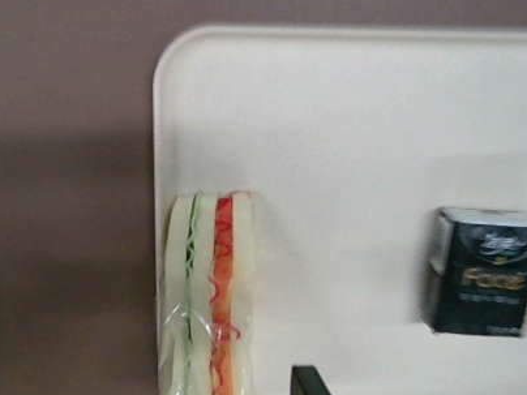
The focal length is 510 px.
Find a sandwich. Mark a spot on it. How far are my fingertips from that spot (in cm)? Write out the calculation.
Where the fingertips would meet: at (170, 366), depth ~ 16.3 cm
Sandwich: at (208, 330), depth ~ 25.9 cm
Forward = object depth - fingertip depth = 25.9 - 16.3 = 9.6 cm
Right of the fingertips ~ 1.2 cm
Down from the fingertips ~ 1.2 cm
Total distance = sqrt(forward**2 + right**2 + down**2) = sqrt(9.6**2 + 1.2**2 + 1.2**2) = 9.7 cm
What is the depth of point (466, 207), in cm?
30.4
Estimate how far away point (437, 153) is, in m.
0.295
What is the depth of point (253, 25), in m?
0.282
